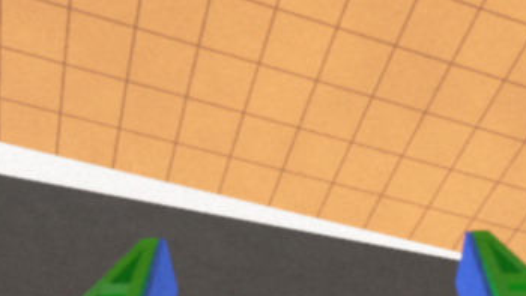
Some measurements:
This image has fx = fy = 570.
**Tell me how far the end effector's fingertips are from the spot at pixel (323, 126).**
About 10.2 cm

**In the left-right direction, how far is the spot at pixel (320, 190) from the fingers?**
0.4 cm right

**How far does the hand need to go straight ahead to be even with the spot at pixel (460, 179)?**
About 9.7 cm

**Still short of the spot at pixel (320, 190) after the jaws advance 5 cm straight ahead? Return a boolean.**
True

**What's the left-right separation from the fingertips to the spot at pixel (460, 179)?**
6.4 cm right

